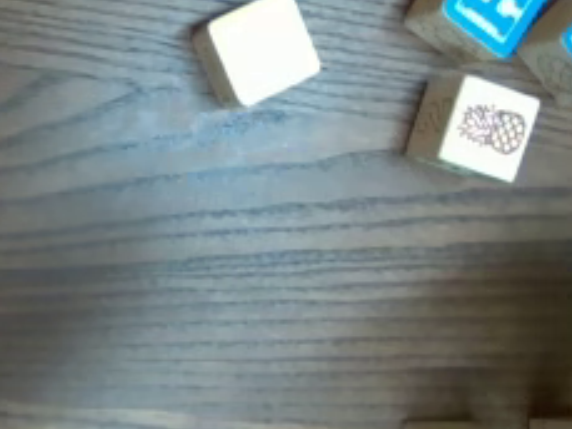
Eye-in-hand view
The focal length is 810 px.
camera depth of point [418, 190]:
32.2 cm.
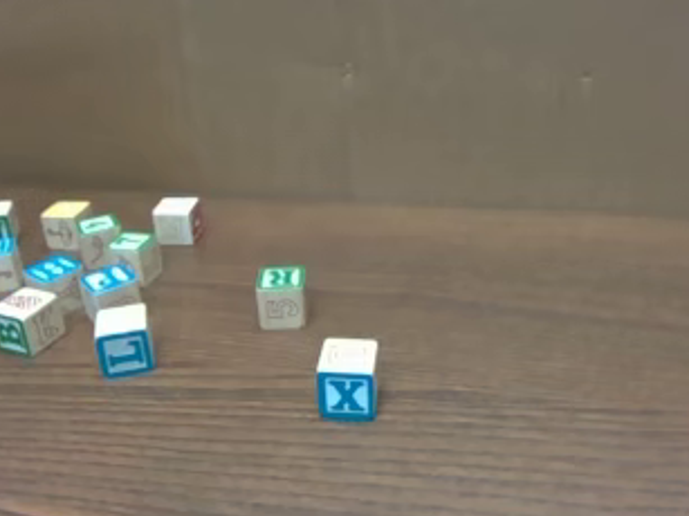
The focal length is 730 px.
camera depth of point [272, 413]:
39.9 cm.
